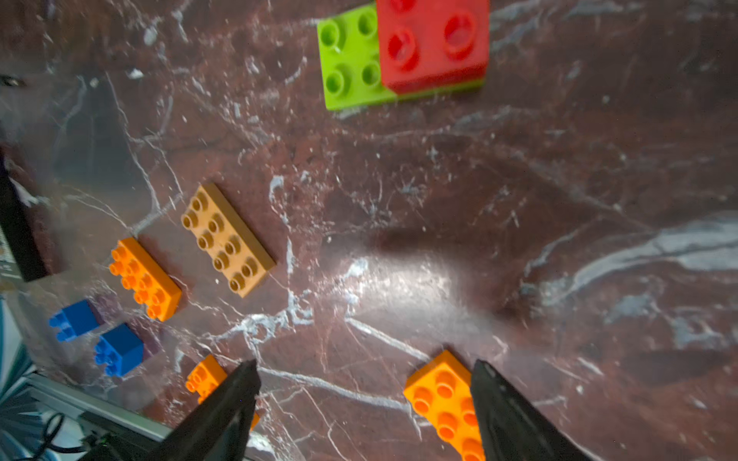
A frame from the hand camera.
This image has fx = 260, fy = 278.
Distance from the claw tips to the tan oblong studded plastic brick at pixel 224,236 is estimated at 12 centimeters.
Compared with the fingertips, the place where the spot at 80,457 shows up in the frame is lower.
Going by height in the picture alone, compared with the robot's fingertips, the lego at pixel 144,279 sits higher.
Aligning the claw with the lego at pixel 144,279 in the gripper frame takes 17 centimeters left and 4 centimeters down.
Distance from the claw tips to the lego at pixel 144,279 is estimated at 20 centimeters.
